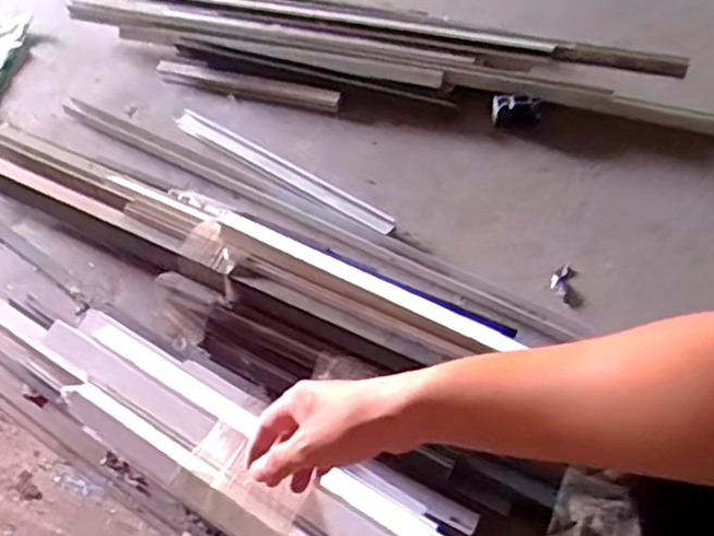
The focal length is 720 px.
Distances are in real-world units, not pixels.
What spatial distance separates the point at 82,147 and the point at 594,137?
829mm

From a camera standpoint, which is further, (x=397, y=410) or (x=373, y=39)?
(x=373, y=39)

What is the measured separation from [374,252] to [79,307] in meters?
0.411

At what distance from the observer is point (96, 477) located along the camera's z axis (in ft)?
2.714

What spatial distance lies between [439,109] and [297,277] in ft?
1.599

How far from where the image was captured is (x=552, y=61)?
3.742 feet

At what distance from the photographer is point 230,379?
2.760ft

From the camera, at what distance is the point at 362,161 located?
111.1cm

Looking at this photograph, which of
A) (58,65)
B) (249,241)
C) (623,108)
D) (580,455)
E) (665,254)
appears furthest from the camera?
(58,65)

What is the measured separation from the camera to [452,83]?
45.93 inches

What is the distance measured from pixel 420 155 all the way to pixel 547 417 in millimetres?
731

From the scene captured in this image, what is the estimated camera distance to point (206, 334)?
83.5cm

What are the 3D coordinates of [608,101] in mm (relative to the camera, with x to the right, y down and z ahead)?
(399, -264, 1136)

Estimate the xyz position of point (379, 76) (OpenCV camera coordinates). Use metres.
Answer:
(0.038, -0.319, 1.194)

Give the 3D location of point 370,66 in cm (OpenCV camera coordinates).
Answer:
(2.2, -33.7, 119.7)

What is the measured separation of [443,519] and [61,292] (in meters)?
0.593

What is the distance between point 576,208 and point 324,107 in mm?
438

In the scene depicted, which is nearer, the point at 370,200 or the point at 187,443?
the point at 187,443

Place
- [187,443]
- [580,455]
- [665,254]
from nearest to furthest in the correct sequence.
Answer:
[580,455] → [187,443] → [665,254]

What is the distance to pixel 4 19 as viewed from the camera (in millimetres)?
1418

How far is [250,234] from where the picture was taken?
0.826 meters

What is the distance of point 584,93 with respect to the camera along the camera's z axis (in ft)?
3.730
